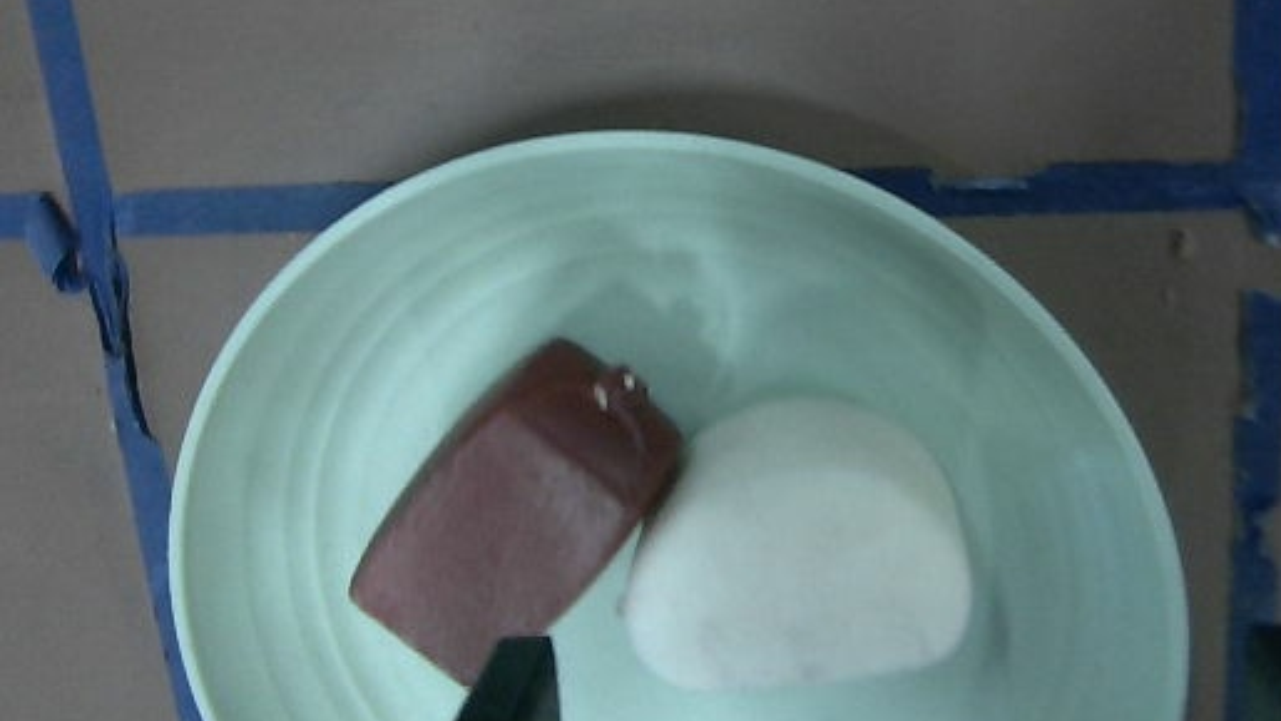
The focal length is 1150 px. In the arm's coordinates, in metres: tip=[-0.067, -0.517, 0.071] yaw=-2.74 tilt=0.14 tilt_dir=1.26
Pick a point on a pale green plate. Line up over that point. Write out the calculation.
Pale green plate: pixel (742, 272)
Where the gripper would land: (897, 516)
Offset right in the picture ≈ -0.031 m
Offset up in the picture ≈ 0.039 m
Picture right, in the arm's axes = (cos(yaw), sin(yaw)) = (cos(-2.74), sin(-2.74)) = (-0.920, -0.391)
Picture up, in the arm's axes = (-sin(yaw), cos(yaw)) = (0.391, -0.920)
Move = offset right · picture right + offset up · picture up = -0.031 · (-0.920, -0.391) + 0.039 · (0.391, -0.920) = (0.044, -0.024) m
Target = tip + move = (-0.067, -0.517) + (0.044, -0.024) = (-0.023, -0.541) m
Distance to move = √(0.044² + (-0.024)²) = 0.050 m
Lined up to begin with (within 0.02 m)? 0.050 ≥ 0.02, so no
